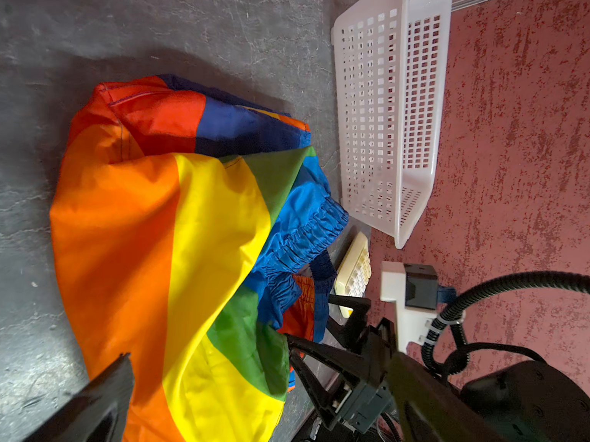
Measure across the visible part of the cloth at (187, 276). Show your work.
Actual size ≈ 20.8 cm
Edge pixels: (51, 230), (286, 310)
Size in pixels = √((286 − 51)² + (310 − 230)²) = 248 px
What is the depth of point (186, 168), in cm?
15.7
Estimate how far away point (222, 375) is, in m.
0.195
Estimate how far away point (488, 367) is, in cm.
56.7
